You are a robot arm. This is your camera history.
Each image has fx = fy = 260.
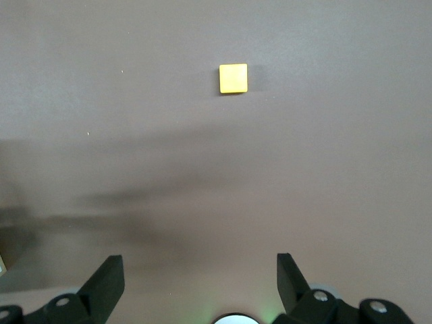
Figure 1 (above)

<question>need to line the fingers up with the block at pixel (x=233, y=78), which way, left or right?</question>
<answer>Right</answer>
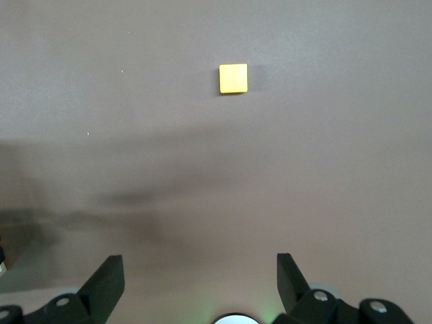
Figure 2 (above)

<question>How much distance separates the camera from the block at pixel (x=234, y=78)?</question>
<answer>Approx. 490 mm</answer>
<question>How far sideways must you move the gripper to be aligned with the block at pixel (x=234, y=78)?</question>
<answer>46 mm to the right</answer>
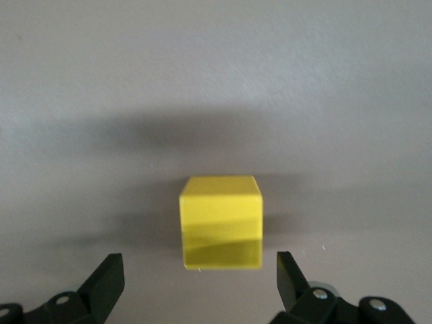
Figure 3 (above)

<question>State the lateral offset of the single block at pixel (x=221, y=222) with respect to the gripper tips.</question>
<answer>13 mm to the right</answer>
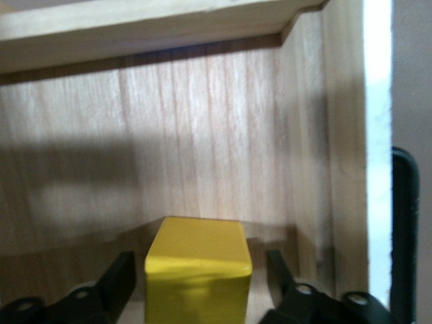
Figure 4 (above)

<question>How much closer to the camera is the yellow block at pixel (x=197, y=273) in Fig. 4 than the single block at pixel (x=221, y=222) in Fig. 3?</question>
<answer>50 mm</answer>
